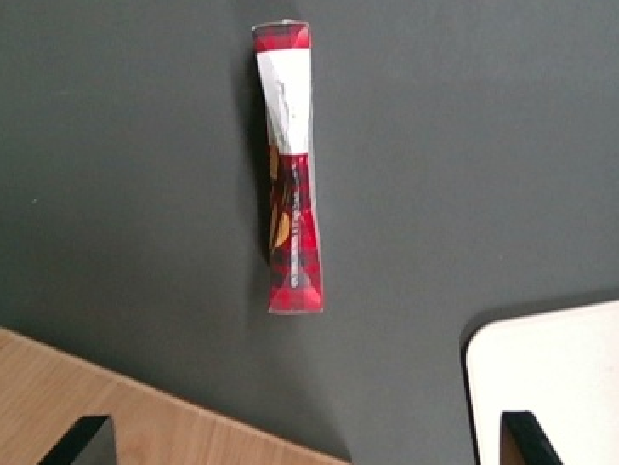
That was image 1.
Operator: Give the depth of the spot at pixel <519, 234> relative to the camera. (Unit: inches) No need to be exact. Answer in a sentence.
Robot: Seen from the camera, the spot at pixel <519, 234> lies at a depth of 23 in.
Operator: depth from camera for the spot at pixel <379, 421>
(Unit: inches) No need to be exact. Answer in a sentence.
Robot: The spot at pixel <379, 421> is at a depth of 24 in.
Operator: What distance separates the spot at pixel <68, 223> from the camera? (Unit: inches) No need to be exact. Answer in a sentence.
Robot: Measured from the camera, the spot at pixel <68, 223> is 23 in away.
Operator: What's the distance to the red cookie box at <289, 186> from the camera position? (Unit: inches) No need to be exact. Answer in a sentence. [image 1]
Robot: The red cookie box at <289, 186> appears at a camera distance of 19 in.
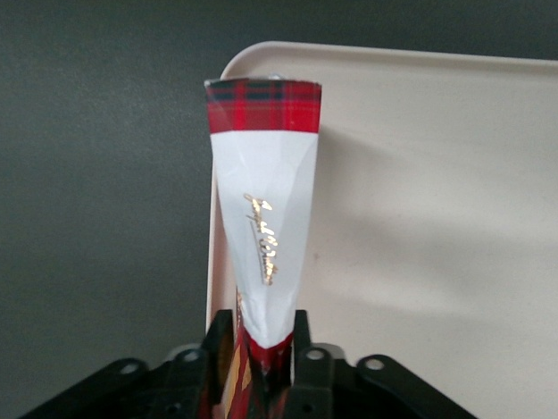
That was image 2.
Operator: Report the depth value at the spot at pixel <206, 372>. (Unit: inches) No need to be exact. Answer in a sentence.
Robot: By my estimate, the spot at pixel <206, 372> is 4 in from the camera.
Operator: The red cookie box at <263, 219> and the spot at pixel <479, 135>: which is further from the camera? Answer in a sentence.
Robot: Of the red cookie box at <263, 219> and the spot at pixel <479, 135>, the more remote from the camera is the spot at pixel <479, 135>.
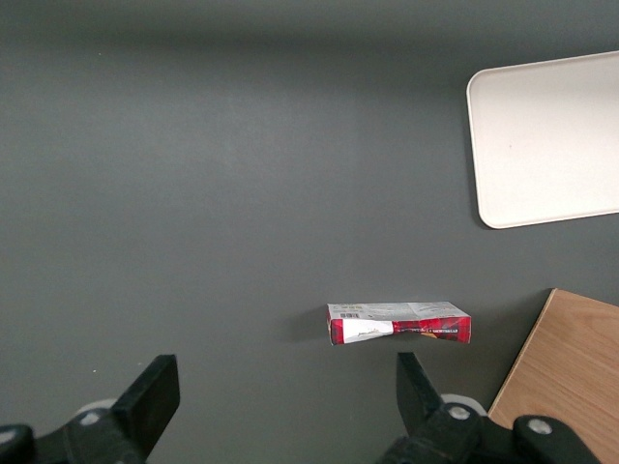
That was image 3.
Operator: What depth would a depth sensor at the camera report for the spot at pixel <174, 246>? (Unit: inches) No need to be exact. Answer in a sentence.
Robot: Looking through the camera, the spot at pixel <174, 246> is about 26 in away.
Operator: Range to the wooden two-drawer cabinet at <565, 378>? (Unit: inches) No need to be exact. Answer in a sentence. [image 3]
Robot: Along the camera's viewing axis, the wooden two-drawer cabinet at <565, 378> is 21 in out.
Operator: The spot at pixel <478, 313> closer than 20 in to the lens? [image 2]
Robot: yes
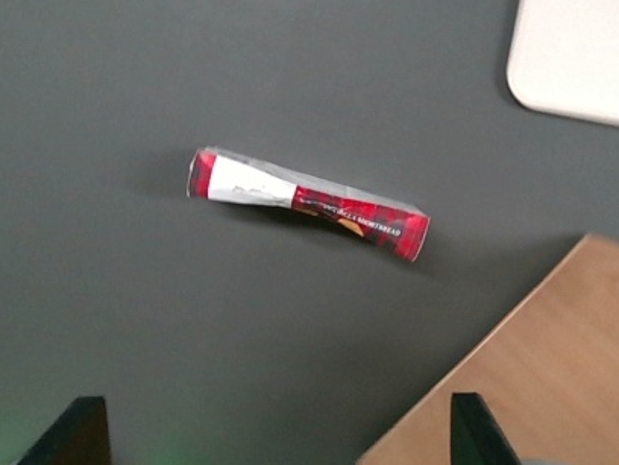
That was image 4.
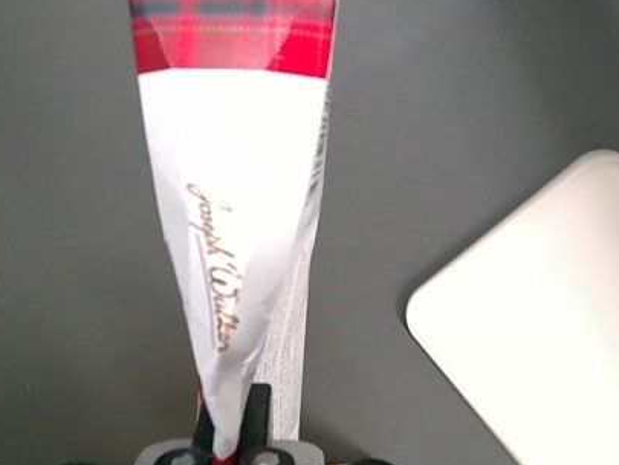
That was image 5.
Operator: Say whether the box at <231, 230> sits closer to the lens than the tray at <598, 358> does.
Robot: yes
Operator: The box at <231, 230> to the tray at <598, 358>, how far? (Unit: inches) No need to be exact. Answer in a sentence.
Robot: The actual distance between the box at <231, 230> and the tray at <598, 358> is close to 24 in.
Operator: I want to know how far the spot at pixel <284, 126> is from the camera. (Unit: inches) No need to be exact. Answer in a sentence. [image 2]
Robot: In camera coordinates, the spot at pixel <284, 126> has a depth of 5 in.
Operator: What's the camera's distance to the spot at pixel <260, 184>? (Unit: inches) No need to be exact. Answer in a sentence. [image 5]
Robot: The picture puts the spot at pixel <260, 184> at a depth of 5 in.
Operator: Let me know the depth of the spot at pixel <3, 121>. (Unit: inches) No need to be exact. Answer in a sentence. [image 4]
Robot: In camera coordinates, the spot at pixel <3, 121> has a depth of 24 in.
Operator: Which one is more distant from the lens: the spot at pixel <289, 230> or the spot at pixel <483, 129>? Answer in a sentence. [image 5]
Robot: Of the two, the spot at pixel <289, 230> and the spot at pixel <483, 129>, the farther is the spot at pixel <483, 129>.
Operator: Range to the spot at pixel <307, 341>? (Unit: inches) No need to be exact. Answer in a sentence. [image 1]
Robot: Relative to the camera, the spot at pixel <307, 341> sits at a depth of 24 in.
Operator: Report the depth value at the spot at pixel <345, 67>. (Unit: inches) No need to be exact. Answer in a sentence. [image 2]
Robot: The range from the camera to the spot at pixel <345, 67> is 8 in.
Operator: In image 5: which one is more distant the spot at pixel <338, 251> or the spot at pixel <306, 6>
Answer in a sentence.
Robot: Looking at the spot at pixel <338, 251> and the spot at pixel <306, 6>, the one further back is the spot at pixel <338, 251>.
